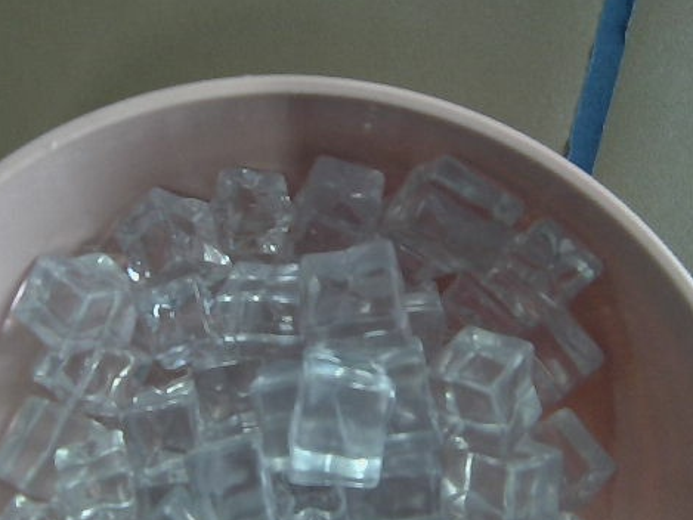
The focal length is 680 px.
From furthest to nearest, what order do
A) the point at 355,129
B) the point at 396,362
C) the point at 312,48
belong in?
the point at 312,48 → the point at 396,362 → the point at 355,129

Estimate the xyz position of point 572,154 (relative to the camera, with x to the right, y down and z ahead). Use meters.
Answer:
(0.075, -0.035, 0.229)

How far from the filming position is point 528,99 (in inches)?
8.93

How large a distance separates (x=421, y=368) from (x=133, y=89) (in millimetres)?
136

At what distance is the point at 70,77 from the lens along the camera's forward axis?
22.7 centimetres

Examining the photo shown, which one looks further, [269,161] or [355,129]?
[269,161]

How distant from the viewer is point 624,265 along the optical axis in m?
0.15

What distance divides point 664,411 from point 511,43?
0.12 m

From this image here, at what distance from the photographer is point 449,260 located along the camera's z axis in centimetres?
17.2

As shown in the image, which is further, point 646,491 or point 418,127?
point 646,491

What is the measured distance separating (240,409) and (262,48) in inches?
4.67

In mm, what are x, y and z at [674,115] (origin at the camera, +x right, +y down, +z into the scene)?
(108, -48, 227)

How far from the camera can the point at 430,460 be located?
0.570 feet

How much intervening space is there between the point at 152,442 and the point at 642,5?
0.20 meters

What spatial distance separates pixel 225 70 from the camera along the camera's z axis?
0.23 metres

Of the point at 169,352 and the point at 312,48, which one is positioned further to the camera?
the point at 312,48

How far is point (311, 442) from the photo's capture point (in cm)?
15.7

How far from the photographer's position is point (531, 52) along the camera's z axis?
0.23 m

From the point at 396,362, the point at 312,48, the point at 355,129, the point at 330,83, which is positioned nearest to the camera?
the point at 330,83

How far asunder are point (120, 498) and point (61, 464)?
0.02 m

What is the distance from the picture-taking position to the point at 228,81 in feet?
0.42

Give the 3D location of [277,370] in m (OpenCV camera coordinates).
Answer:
(-0.018, 0.028, 0.175)

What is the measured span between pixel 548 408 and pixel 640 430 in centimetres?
2.8
